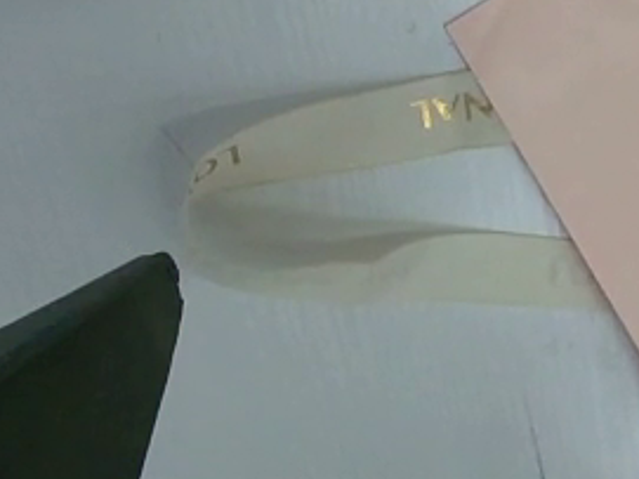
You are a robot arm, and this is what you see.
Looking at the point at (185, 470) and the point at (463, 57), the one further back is the point at (185, 470).
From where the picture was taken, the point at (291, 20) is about 276 mm away.
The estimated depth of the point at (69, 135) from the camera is 288 mm.
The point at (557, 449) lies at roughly 329 mm from the camera.
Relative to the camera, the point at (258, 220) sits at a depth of 294 mm.
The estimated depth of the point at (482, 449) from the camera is 329 mm.
